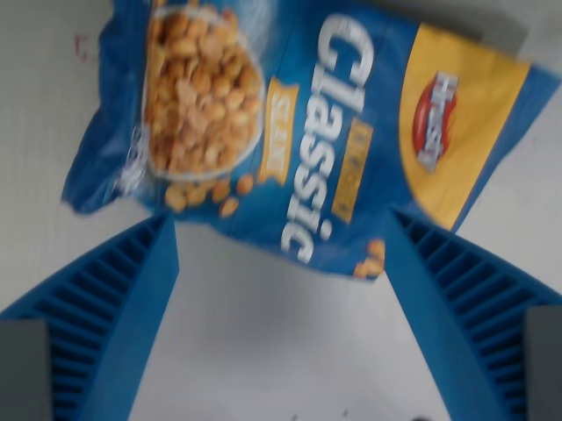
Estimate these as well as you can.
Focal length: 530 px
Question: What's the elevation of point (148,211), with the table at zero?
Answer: 0.0 centimeters

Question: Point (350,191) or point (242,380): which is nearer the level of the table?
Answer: point (242,380)

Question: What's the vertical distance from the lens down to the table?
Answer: 29.1 centimeters

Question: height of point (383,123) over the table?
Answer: 2.3 centimeters

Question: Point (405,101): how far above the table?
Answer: 2.5 centimeters

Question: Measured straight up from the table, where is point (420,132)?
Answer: 2.8 centimeters

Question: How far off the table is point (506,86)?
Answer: 3.4 centimeters

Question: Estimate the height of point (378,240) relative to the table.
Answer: 3.2 centimeters

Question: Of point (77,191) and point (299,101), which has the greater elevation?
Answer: point (77,191)

